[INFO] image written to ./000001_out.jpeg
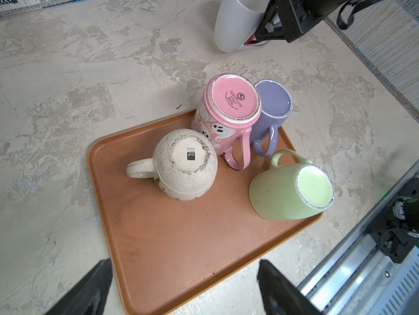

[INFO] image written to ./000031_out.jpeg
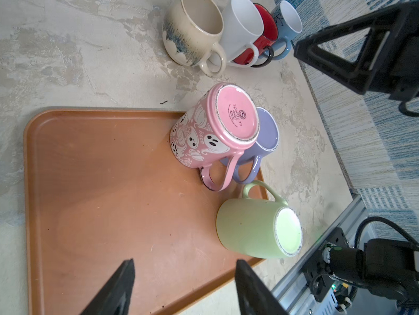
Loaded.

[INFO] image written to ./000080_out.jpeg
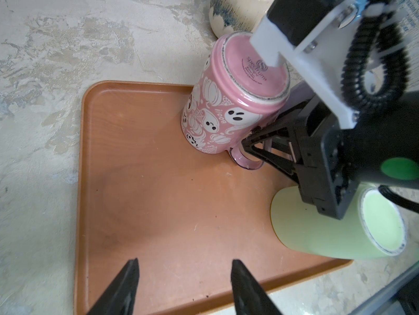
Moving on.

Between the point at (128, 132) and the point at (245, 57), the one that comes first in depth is the point at (245, 57).
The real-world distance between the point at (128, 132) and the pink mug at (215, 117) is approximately 0.119 metres.
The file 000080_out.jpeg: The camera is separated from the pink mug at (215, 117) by 0.184 metres.
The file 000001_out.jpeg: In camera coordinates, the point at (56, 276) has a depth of 0.225 metres.
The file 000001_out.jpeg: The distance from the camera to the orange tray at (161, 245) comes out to 0.274 metres.
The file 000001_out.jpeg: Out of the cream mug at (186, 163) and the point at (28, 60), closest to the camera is the cream mug at (186, 163).
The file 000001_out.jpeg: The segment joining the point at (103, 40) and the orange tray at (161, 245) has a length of 0.415 metres.
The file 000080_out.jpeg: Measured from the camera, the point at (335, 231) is 0.200 metres away.
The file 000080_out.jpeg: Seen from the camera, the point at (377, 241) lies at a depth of 0.182 metres.
